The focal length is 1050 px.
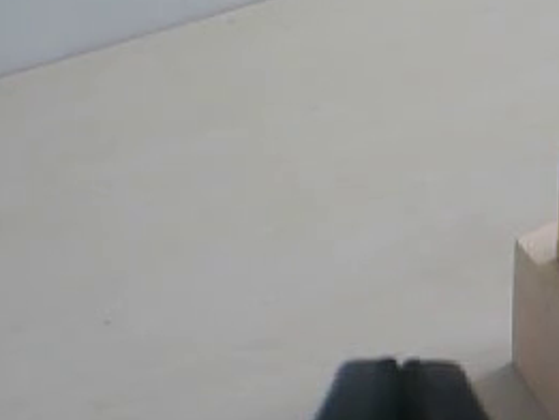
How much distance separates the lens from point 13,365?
50.7 cm

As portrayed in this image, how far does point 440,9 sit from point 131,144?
0.22 meters

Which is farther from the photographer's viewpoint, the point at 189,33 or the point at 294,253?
the point at 189,33

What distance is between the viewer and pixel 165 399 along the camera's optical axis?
48.0 cm

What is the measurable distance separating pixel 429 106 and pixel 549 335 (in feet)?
0.73

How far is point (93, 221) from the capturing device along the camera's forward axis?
571 millimetres

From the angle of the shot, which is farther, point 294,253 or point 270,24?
point 270,24

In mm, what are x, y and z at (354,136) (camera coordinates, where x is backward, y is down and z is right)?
(-595, -42, 42)

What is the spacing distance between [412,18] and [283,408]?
304mm

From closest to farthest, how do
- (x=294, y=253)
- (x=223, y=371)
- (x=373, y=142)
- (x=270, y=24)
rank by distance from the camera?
(x=223, y=371)
(x=294, y=253)
(x=373, y=142)
(x=270, y=24)

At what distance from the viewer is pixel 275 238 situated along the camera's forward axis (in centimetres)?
54.3

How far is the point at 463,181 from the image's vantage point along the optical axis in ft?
1.82

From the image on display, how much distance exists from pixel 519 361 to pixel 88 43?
0.36 metres

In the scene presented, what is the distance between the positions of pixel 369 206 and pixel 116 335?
0.14m

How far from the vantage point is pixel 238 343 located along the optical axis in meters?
0.50

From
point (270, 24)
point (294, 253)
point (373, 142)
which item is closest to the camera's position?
point (294, 253)

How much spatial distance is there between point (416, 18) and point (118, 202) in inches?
9.04

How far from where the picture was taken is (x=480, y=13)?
2.188 feet

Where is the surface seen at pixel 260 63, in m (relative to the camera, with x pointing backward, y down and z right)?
(-0.656, -0.091, -0.012)

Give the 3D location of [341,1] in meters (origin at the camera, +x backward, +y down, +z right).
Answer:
(-0.696, -0.139, 0.041)

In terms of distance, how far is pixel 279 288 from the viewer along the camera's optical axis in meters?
0.52

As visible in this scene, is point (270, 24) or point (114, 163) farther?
point (270, 24)

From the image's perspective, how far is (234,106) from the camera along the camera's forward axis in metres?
0.63
